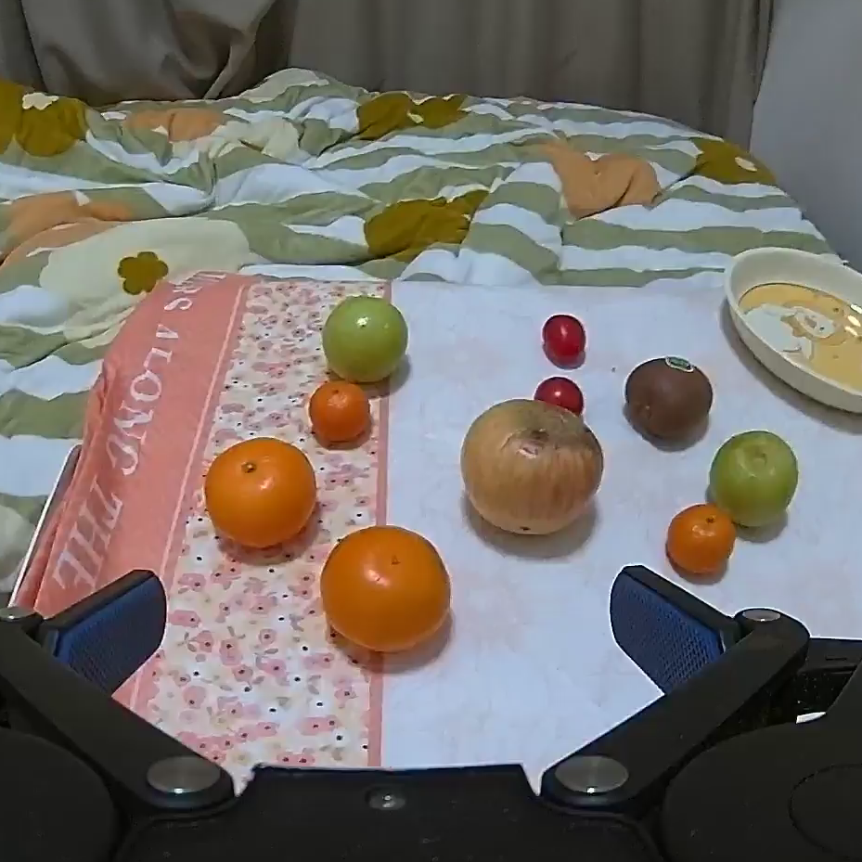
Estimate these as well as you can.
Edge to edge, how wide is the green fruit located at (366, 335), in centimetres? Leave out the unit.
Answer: 5.3
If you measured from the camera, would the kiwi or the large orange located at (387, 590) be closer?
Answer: large orange
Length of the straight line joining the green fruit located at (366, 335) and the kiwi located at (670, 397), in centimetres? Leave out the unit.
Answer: 18.9
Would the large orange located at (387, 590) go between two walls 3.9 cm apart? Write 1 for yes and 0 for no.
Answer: 0
